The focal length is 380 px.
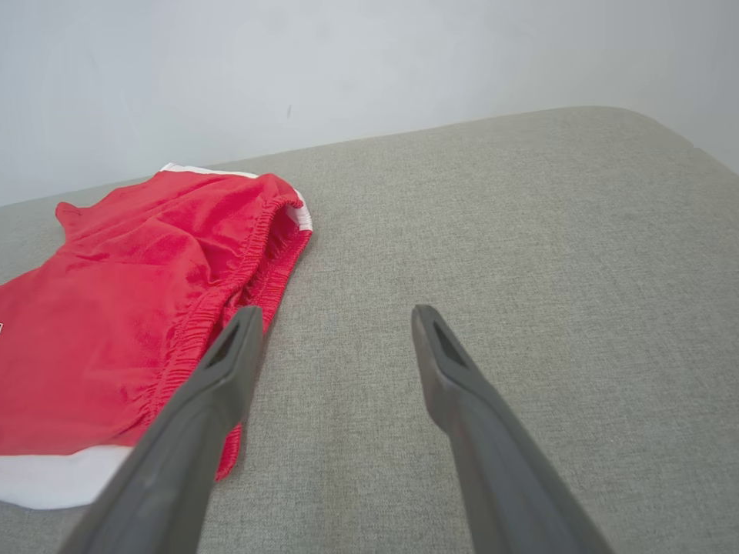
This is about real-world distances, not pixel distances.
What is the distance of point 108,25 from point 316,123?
1.014ft

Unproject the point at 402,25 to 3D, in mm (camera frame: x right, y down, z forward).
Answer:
(43, -329, 489)

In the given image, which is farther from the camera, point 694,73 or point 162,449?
point 694,73

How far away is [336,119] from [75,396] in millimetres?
491

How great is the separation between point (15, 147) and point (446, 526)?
829 mm

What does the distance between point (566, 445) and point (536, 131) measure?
0.320 m

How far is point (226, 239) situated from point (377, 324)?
12.6cm

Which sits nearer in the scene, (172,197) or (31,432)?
(31,432)

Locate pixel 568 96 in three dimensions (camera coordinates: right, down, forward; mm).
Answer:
(287, -261, 553)

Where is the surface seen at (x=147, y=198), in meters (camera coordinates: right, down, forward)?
(-0.214, -0.076, 0.349)

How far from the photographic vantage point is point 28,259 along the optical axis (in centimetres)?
32.2

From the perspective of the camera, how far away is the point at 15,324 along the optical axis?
254 millimetres

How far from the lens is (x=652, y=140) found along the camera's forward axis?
0.357 metres

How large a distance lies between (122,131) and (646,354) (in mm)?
709

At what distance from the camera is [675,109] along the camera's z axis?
0.566m

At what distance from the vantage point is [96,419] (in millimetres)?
177

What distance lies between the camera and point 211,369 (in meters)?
0.078

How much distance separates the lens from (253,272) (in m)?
0.240

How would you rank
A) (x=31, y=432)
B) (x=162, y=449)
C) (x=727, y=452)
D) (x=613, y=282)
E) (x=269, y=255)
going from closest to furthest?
(x=162, y=449) < (x=727, y=452) < (x=31, y=432) < (x=613, y=282) < (x=269, y=255)

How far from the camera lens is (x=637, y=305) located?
0.215 metres

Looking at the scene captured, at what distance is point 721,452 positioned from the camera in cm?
16.0

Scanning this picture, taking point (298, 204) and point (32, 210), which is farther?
point (32, 210)

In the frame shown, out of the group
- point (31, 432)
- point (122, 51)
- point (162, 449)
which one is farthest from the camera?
point (122, 51)
